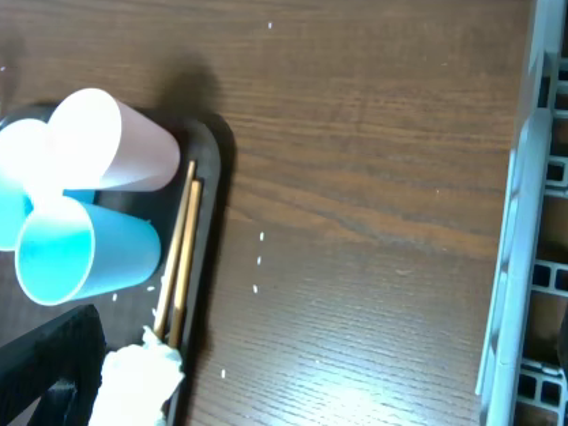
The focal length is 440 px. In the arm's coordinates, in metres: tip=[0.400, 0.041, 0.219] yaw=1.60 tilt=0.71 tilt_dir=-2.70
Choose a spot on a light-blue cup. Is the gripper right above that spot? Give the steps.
Light-blue cup: pixel (64, 257)
Going straight down, the gripper lands at: (444, 296)
Offset right in the image ~ -0.288 m
Offset up in the image ~ 0.025 m
Image right, in the arm's axes = (cos(yaw), sin(yaw)) = (cos(1.60), sin(1.60)) = (-0.029, 1.000)
Image up, in the arm's axes = (-sin(yaw), cos(yaw)) = (-1.000, -0.029)
Move = offset right * image right + offset up * image up = -0.288 * (-0.029, 1.000) + 0.025 * (-1.000, -0.029) = (-0.017, -0.289) m
New position = tip + move = (0.400, 0.041) + (-0.017, -0.289) = (0.383, -0.248) m
Length of the move = sqrt((-0.017)**2 + (-0.289)**2) = 0.289 m
Lined up (within 0.02 m)? 0.289 >= 0.02, so no
